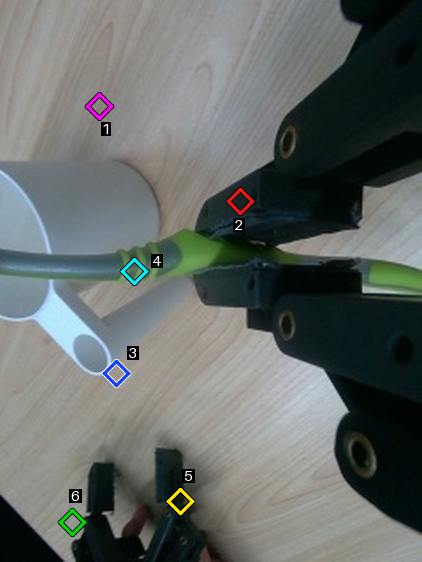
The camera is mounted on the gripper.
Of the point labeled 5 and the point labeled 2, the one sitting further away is the point labeled 5.
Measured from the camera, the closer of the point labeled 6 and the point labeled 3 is the point labeled 3.
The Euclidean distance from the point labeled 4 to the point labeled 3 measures 9.7 inches.
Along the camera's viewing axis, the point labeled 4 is 3.5 inches out.
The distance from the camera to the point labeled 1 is 9.6 inches.
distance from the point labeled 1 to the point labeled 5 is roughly 11.2 inches
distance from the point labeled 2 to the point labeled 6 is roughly 18.4 inches
